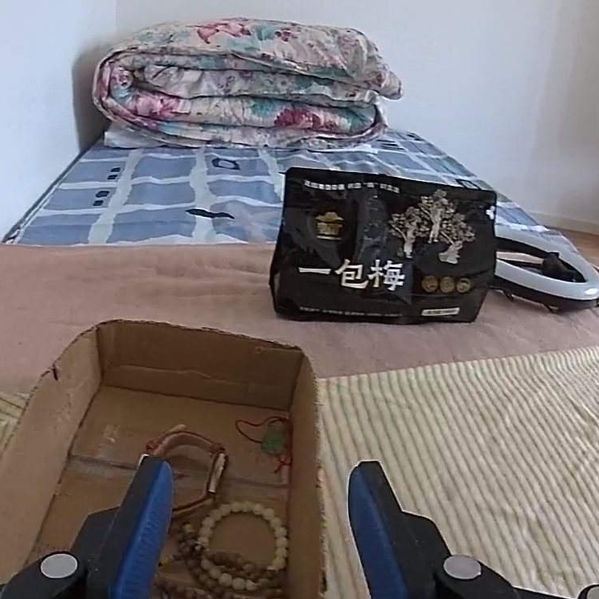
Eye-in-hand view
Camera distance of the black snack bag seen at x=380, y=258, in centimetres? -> 48.3 cm
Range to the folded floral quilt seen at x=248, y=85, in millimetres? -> 1060 mm
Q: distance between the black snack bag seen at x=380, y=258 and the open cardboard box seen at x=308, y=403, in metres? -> 0.224 m
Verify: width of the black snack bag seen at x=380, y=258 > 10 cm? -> yes
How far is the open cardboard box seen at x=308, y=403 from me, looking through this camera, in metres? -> 0.321 m
